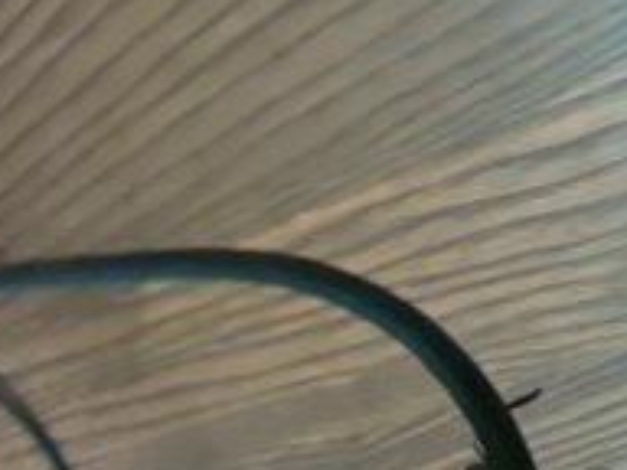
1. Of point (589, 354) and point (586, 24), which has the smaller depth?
Point (586, 24)
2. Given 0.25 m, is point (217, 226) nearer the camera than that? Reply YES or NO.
NO
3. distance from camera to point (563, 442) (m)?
0.313 m
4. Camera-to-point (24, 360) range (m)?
0.423 m
